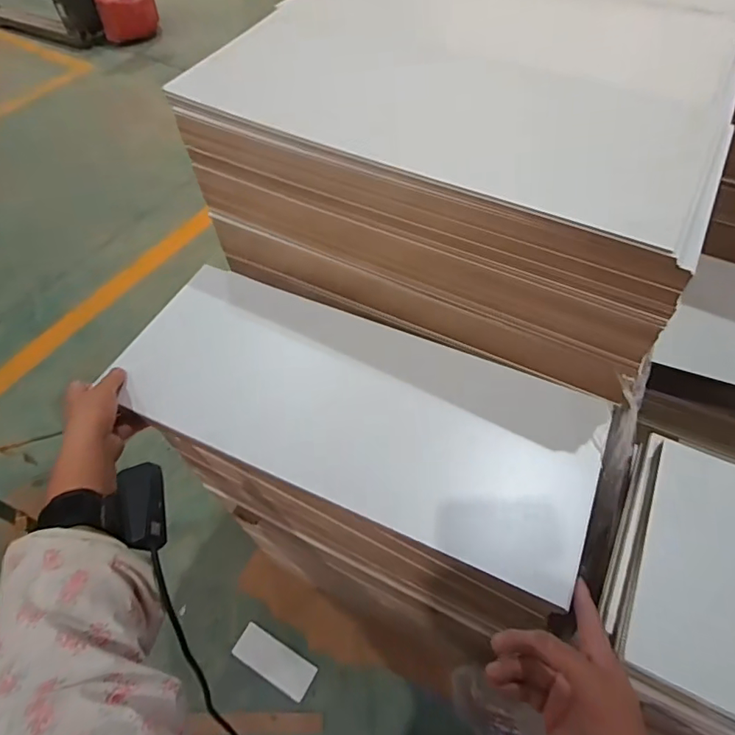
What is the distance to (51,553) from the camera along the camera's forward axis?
36.4 centimetres

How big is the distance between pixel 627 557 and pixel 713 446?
0.489 metres

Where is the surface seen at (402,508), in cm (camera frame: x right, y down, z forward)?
(4.3, 17.1, 60.3)

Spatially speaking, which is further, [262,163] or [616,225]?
[262,163]

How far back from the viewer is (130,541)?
39.7cm

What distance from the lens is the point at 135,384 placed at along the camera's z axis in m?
0.561

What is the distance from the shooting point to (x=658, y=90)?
19.15 inches

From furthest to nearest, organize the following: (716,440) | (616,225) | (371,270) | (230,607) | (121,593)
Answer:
(230,607) > (716,440) > (371,270) > (616,225) > (121,593)

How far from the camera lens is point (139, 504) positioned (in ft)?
1.354

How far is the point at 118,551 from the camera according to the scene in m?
0.381

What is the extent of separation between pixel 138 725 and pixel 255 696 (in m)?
1.122

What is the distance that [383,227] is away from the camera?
0.512 m

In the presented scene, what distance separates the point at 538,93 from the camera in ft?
1.721

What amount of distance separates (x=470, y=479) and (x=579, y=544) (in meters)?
0.145

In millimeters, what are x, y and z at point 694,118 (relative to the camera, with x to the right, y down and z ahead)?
(306, -233, 465)

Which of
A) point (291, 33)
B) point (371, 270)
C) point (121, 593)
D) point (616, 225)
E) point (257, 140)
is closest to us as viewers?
point (121, 593)

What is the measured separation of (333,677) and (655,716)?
2.649 feet

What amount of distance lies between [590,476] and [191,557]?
1.166 meters

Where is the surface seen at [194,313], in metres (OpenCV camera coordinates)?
(-0.213, -0.067, 0.610)

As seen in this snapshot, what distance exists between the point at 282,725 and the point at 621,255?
126.0 centimetres

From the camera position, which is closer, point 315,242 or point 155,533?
point 155,533

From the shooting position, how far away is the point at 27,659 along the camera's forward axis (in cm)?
30.9

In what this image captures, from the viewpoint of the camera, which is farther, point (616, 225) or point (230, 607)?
point (230, 607)
